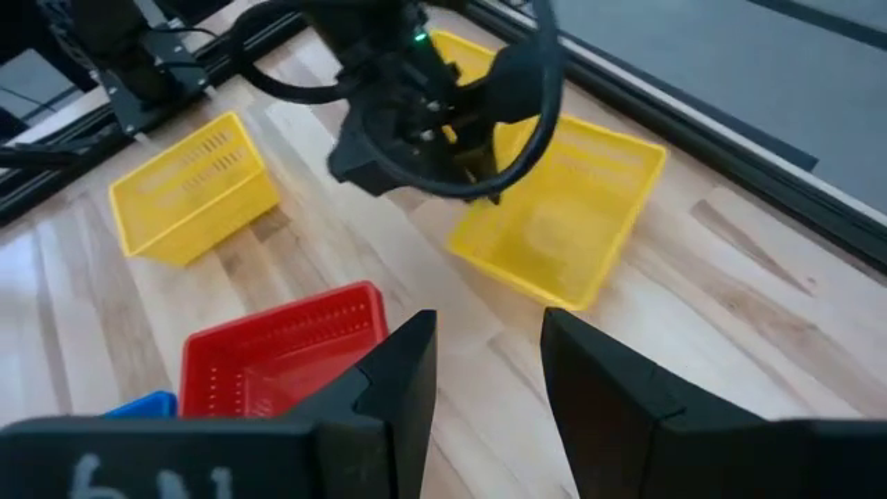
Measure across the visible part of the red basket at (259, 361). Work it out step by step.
Actual size ≈ 15.4 cm
Endpoints: (181, 391), (386, 327)
Apparent size = √((386 − 181)² + (391 − 327)²) = 215 px
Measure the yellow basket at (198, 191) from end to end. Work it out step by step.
Actual size ≈ 16.6 cm
Endpoints: (121, 241), (258, 155)
Apparent size = √((258 − 121)² + (241 − 155)²) = 162 px
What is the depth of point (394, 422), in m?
0.063
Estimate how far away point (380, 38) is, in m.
0.257
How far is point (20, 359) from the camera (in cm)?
45.9
